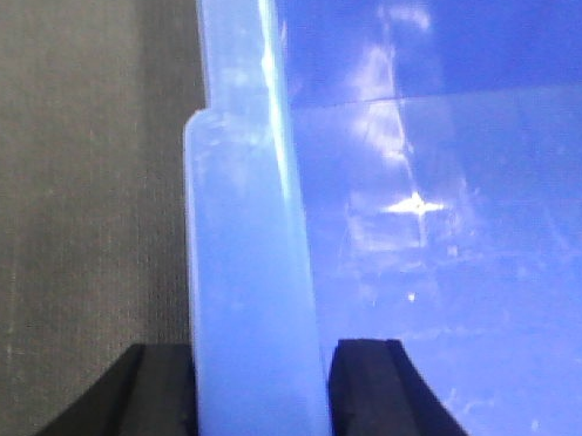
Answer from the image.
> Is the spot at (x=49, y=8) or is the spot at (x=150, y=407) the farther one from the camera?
Looking at the spot at (x=49, y=8) and the spot at (x=150, y=407), the one further back is the spot at (x=49, y=8).
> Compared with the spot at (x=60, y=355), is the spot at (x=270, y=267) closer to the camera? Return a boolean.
True
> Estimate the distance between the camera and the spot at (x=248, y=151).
In camera coordinates, the spot at (x=248, y=151) has a depth of 0.11 m.
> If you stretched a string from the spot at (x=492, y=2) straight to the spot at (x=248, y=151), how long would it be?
distance from the spot at (x=492, y=2) to the spot at (x=248, y=151) is roughly 0.20 m
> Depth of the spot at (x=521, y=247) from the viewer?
The spot at (x=521, y=247) appears at a camera distance of 0.29 m.
